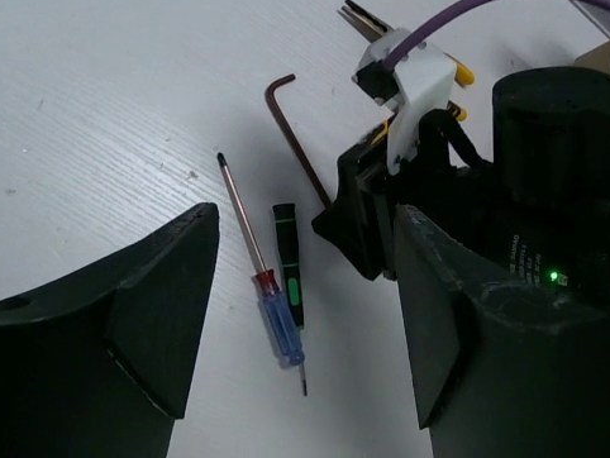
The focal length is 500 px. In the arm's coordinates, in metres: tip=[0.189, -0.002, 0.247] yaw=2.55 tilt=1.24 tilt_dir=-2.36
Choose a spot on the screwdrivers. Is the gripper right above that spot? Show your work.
Screwdrivers: pixel (268, 292)
Spot straight below the gripper: (147, 269)
Offset right in the image ≈ 0.088 m
Offset up in the image ≈ -0.014 m
Image right, in the arm's axes = (cos(yaw), sin(yaw)) = (cos(2.55), sin(2.55)) = (-0.830, 0.558)
Image up, in the arm's axes = (-sin(yaw), cos(yaw)) = (-0.558, -0.830)
Move = offset right × image right + offset up × image up = 0.088 × (-0.830, 0.558) + (-0.014) × (-0.558, -0.830) = (-0.065, 0.061) m
Target = tip + move = (0.189, -0.002) + (-0.065, 0.061) = (0.124, 0.059) m
Length of the move = √((-0.065)² + 0.061²) = 0.089 m
Lined up (within 0.02 m)? 0.089 ≥ 0.02, so no
